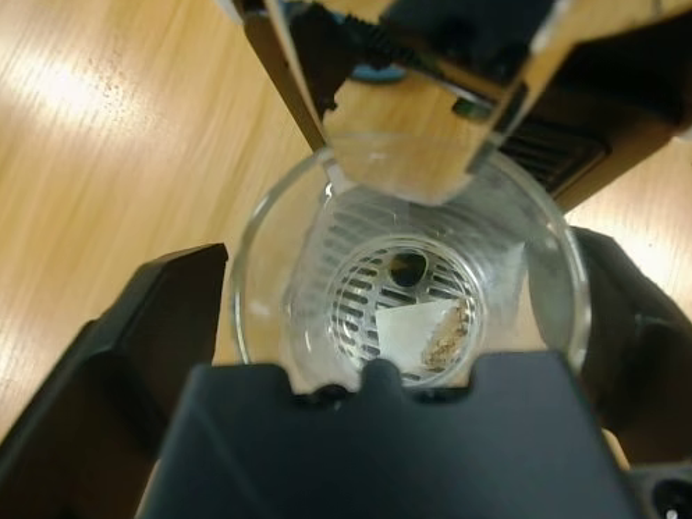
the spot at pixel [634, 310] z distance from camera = 7.4 cm
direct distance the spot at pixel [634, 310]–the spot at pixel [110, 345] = 9.6 cm
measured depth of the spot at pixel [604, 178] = 9.3 cm
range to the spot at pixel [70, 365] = 7.2 cm
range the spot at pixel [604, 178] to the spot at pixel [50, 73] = 27.4 cm
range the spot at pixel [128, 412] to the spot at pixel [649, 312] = 9.9 cm
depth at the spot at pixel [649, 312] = 7.2 cm
